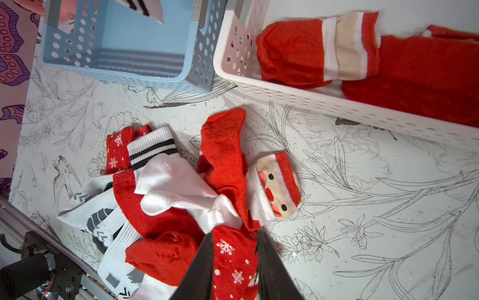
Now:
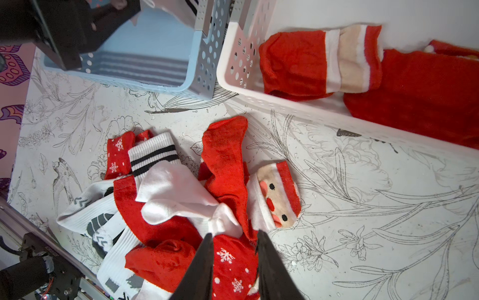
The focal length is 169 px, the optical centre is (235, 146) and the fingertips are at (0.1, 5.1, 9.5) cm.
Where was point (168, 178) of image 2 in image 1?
[167, 170]
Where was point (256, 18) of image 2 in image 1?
[252, 8]
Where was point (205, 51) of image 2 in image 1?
[202, 42]
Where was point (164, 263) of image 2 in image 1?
[164, 254]
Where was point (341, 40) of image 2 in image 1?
[338, 28]
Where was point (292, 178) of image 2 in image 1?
[291, 169]
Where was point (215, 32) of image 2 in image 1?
[212, 24]
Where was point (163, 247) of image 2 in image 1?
[163, 239]
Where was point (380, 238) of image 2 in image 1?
[381, 227]
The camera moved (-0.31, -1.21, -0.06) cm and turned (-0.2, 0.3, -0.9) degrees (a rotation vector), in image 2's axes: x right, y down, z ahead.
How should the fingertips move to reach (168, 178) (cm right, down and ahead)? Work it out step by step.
Match in image 1: (167, 170)
Lens distortion: small, but non-square pixels can throw off triangulation
Estimated depth ≈ 22.5 cm
Right of the camera ≈ -8.9 cm
Down from the camera ≈ 3.9 cm
From the fingertips = (right, down, depth) - fingertips = (-8.9, 3.9, 22.5) - (0.1, 5.1, 9.5) = (-9.0, -1.2, 13.0) cm
Would closing now pinch that exact spot? no
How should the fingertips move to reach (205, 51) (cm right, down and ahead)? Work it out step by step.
Match in image 1: (202, 42)
Lens distortion: small
Without the rotation = (202, 42) rotated by (0.2, -0.3, 0.9) degrees = (203, 41)
Parallax in y = 41 - 51 = -10 px
Pixels from centre = 41 - 146 = -105 px
Depth = (focal length * move down - pixels from centre * move ahead) / parallax = (169 * (-1.21) - (-105) * (-0.06)) / (-10) = (-204.49 - 6.3) / (-10) = -210.79 / (-10) = 21.1 cm
Right of the camera ≈ -3.7 cm
Down from the camera ≈ -11.1 cm
From the fingertips = (right, down, depth) - fingertips = (-3.7, -11.1, 21.1) - (0.1, 5.1, 9.5) = (-3.8, -16.2, 11.6) cm
Would closing now pinch that exact spot? no
